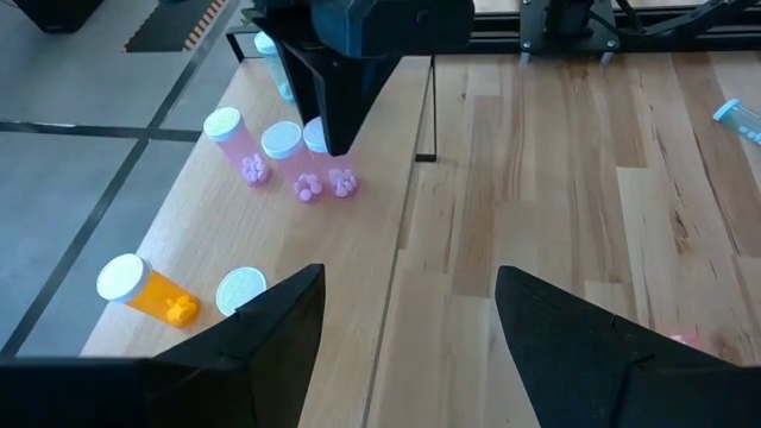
(1) Is the white cap at 123,278 too wide for the fingers, given they open to 1 centimetre?
Solution: Yes
(2) Is the pink bottle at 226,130 less than 4 centimetres wide?
Solution: Yes
(3) In image coordinates, must the pink bottle move up or down to reach the white cap at 123,278?
Solution: Down
(4) Does the white cap at 123,278 need moving right or left to be centred horizontally in the frame?
Solution: Right
(5) Please say which way the pink bottle must be moved horizontally for it to be centred in this photo.
Solution: Right
